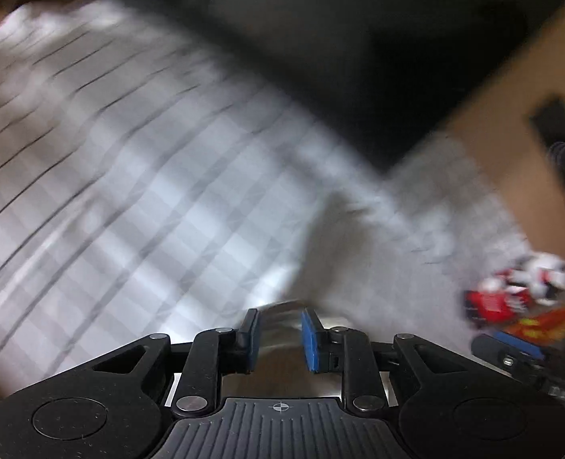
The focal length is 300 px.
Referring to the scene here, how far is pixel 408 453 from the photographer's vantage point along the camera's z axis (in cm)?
4.1

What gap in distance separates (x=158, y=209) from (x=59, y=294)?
0.13 m

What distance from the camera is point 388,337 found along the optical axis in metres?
0.38

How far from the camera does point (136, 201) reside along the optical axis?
0.891 ft

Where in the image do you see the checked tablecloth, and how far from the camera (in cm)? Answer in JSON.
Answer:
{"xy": [138, 204], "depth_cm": 27.2}

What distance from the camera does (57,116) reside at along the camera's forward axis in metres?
0.25

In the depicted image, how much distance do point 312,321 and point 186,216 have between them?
198 mm

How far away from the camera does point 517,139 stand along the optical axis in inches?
14.68

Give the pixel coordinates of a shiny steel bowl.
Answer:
(279, 328)

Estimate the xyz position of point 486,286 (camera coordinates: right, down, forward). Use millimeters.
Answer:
(380, 101, 452)

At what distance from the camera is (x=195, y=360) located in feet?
0.25

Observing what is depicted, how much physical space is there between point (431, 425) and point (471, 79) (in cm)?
34.5

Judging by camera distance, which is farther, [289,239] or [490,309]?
[490,309]

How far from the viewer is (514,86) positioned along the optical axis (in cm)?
32.5

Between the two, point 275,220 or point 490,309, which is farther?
point 490,309

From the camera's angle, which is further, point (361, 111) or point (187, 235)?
point (361, 111)

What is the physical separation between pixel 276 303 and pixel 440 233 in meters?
0.34

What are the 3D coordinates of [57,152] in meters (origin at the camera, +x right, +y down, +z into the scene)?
(-0.245, -0.088, 0.250)

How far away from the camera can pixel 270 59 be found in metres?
0.32
